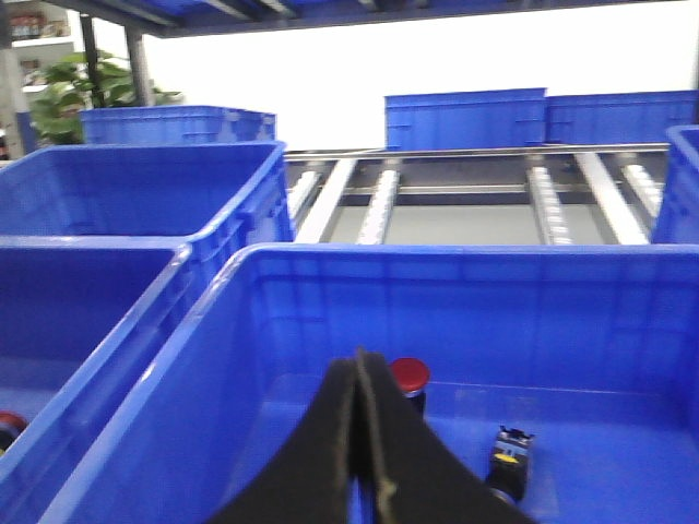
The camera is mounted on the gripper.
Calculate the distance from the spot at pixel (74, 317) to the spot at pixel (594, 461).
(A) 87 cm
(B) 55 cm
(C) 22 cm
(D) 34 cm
B

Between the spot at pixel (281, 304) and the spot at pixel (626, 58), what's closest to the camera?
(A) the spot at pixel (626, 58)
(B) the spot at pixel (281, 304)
B

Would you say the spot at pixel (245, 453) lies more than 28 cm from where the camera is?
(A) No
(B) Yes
B

